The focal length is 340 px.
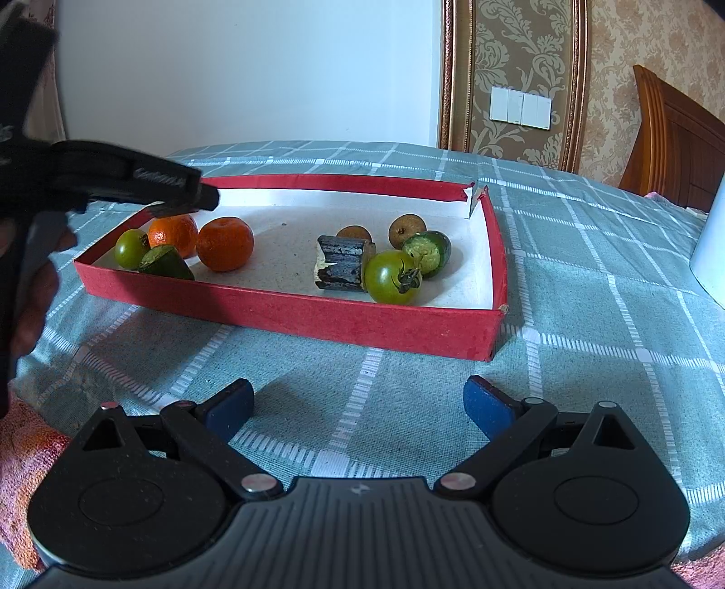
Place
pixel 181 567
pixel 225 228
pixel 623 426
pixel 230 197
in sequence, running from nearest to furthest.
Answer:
pixel 181 567 < pixel 623 426 < pixel 225 228 < pixel 230 197

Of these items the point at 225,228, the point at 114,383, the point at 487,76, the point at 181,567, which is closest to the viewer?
the point at 181,567

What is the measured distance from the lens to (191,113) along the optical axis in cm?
77.8

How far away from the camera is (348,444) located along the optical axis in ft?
0.44

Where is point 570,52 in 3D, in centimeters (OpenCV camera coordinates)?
(54.5, -64.6, 56.3)

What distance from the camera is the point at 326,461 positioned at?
128 mm

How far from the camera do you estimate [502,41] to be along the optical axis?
0.58 m

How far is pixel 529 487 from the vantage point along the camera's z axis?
0.05 metres

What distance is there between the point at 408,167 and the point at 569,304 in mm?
322

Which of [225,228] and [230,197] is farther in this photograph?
[230,197]

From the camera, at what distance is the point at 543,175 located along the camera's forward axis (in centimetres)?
47.5

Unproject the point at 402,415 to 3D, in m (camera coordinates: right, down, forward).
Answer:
(0.019, 0.051, 0.147)

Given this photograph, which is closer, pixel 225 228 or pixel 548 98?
pixel 225 228

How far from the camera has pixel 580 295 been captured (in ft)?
0.71

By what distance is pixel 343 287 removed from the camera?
8.15 inches

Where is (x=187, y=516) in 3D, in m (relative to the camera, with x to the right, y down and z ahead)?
(-0.029, 0.036, 0.043)

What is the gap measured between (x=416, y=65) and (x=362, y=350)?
2.743ft

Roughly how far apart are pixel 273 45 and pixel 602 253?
0.88 metres

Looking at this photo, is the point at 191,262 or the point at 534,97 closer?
the point at 191,262

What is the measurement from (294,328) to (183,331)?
7.4 centimetres

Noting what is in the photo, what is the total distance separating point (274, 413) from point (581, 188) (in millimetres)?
541

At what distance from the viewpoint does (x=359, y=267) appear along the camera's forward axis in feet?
0.65

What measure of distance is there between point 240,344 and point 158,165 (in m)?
0.11
